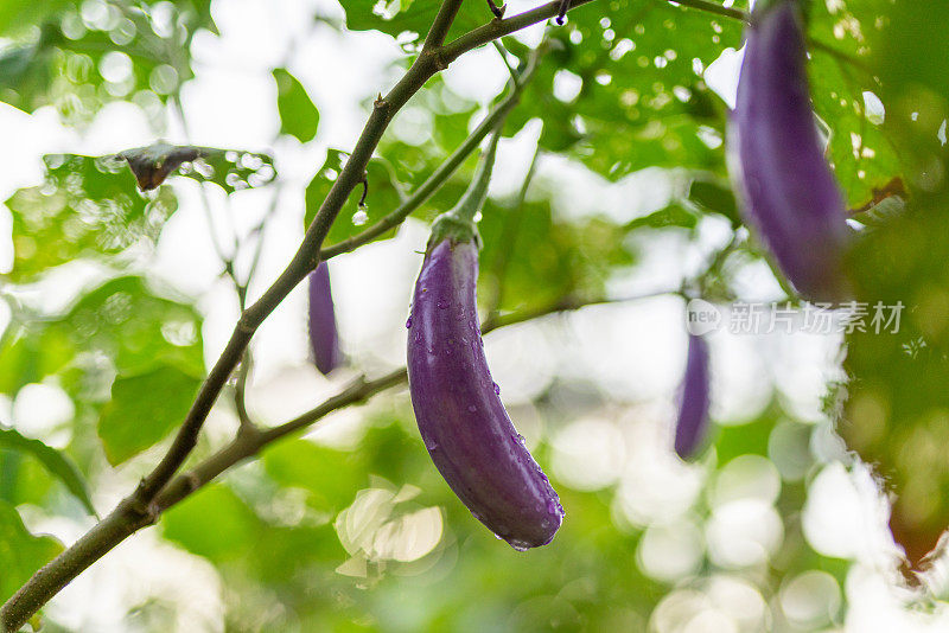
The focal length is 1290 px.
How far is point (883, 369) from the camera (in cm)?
46.9
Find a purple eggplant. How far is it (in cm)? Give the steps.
Position in the image: (471, 405)
Opposite edges: (431, 242), (518, 550)
Size in the image = √((518 − 431)² + (550 − 242)²) = 320 px
Real size ≈ 14.8 cm
Depth = focal length × real size ÷ size in the image = 1290 × 14.8 ÷ 320 = 59.7 cm
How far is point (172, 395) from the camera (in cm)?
87.5
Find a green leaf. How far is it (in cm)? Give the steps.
Position in the image: (199, 166)
Opposite edges: (115, 157), (275, 172)
Size in the image = √((275 − 115)² + (172 − 157)²) = 161 px
Real size ≈ 9.1 cm
Depth = focal length × real size ÷ size in the image = 1290 × 9.1 ÷ 161 = 72.9 cm
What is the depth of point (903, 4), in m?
0.430
